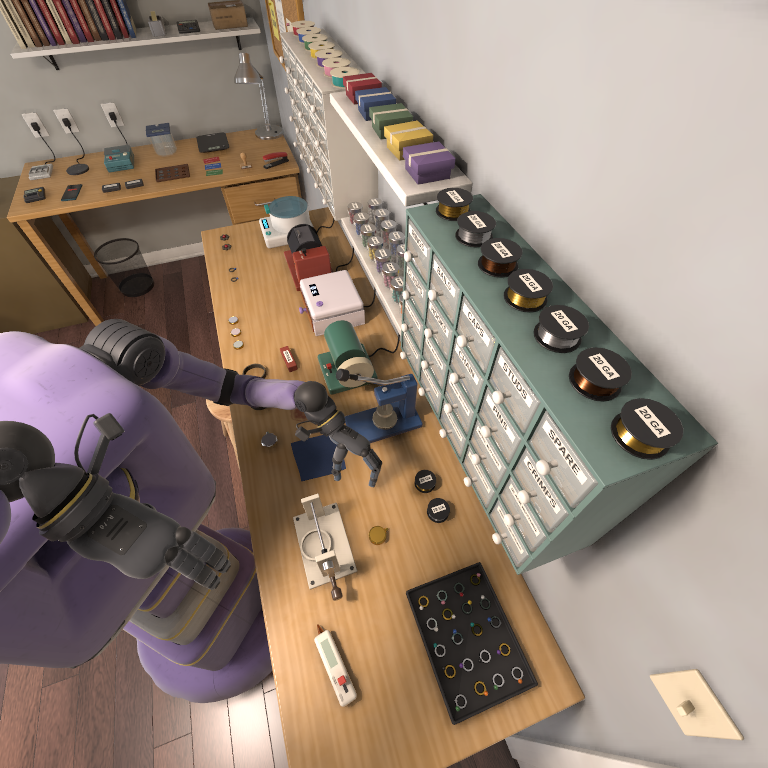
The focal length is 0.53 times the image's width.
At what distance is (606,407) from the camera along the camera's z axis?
1.410 ft

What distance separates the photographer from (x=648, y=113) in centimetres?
38.2

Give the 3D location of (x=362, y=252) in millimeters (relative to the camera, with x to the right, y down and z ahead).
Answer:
(-55, -334, 1076)

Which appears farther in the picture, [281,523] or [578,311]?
[281,523]

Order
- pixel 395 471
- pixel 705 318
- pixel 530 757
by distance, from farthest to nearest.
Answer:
pixel 530 757 → pixel 395 471 → pixel 705 318

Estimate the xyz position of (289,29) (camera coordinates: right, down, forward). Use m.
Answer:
(-0.365, -1.368, 1.637)

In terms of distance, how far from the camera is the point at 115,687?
152.7 cm

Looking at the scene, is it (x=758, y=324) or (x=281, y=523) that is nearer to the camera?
(x=758, y=324)

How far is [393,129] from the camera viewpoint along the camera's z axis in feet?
2.428

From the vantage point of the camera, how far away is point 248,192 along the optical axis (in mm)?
2330

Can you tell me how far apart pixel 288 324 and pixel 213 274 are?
41.5cm

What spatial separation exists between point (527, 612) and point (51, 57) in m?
3.070

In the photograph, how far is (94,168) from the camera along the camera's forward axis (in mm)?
2305

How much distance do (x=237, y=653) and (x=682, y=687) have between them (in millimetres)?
1341

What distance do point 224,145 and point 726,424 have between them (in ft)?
9.023

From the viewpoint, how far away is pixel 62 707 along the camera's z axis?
149.2cm

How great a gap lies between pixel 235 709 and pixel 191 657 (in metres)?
0.486

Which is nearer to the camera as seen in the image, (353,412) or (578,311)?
(578,311)

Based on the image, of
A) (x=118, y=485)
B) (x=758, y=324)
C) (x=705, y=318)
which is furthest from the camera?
(x=118, y=485)

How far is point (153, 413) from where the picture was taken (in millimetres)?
687

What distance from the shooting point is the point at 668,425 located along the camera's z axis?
38.9 cm

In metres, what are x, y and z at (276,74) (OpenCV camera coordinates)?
(-0.585, -1.683, 2.307)

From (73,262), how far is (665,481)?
10.860ft
